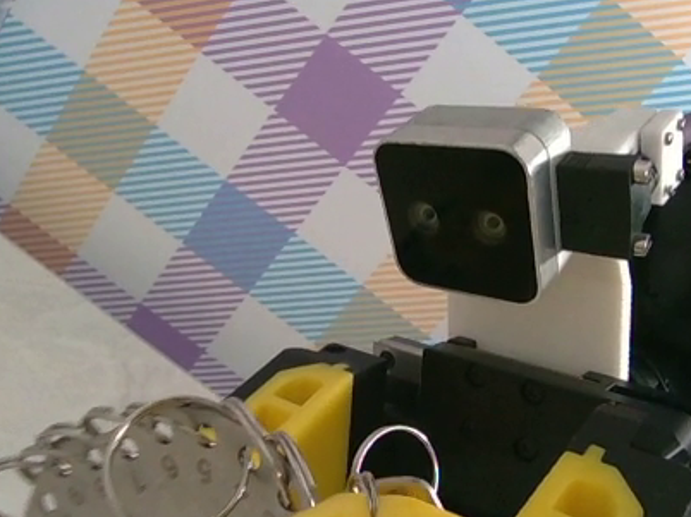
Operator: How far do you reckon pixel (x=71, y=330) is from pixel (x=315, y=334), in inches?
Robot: 9.6
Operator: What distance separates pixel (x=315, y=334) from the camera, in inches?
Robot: 28.7
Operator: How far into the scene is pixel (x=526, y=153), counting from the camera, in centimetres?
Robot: 14.2
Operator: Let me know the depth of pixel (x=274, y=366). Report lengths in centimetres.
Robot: 18.1
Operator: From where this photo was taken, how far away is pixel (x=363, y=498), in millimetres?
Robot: 87
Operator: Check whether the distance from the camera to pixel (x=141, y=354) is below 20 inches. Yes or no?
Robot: no
